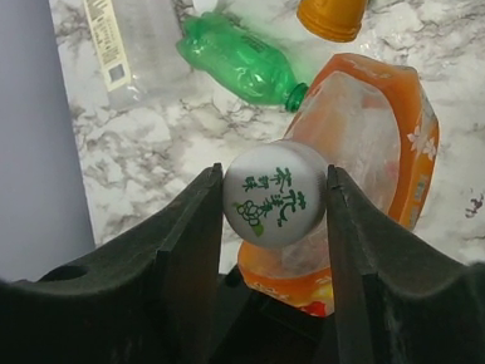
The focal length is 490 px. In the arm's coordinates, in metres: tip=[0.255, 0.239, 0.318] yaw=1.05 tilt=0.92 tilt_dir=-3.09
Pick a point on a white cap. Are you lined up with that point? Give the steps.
White cap: pixel (275, 190)
Where the gripper would land if it went straight down: (278, 182)
Gap right in the image ≈ 0.006 m
Gap up in the image ≈ 0.001 m
Image right, in the arm's axes = (cos(yaw), sin(yaw)) = (cos(1.05), sin(1.05)) = (0.498, 0.867)
Image up, in the arm's axes = (-sin(yaw), cos(yaw)) = (-0.867, 0.498)
Move = gap right × image right + gap up × image up = 0.006 × (0.498, 0.867) + 0.001 × (-0.867, 0.498) = (0.002, 0.006) m
Goal = tip + move = (0.255, 0.239) + (0.002, 0.006) = (0.257, 0.245) m
Distance to move = √(0.002² + 0.006²) = 0.006 m
Lined up (within 0.02 m)? 0.006 < 0.02, so yes
